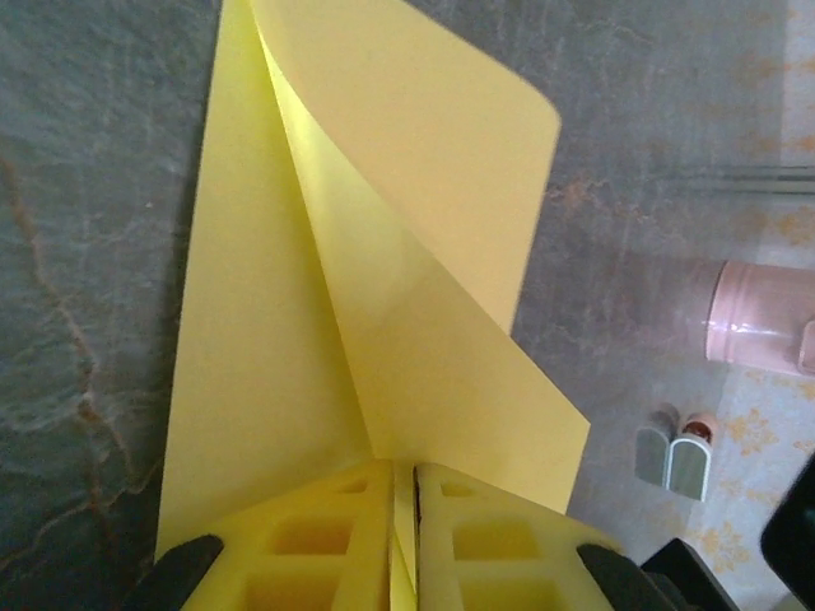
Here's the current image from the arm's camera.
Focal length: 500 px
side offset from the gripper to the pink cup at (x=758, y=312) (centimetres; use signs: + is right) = +28.0
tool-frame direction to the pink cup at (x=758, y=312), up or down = down
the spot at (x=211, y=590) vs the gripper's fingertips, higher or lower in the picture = lower
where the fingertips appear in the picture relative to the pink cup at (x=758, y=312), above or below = below
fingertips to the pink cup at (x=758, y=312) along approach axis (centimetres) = 29.0
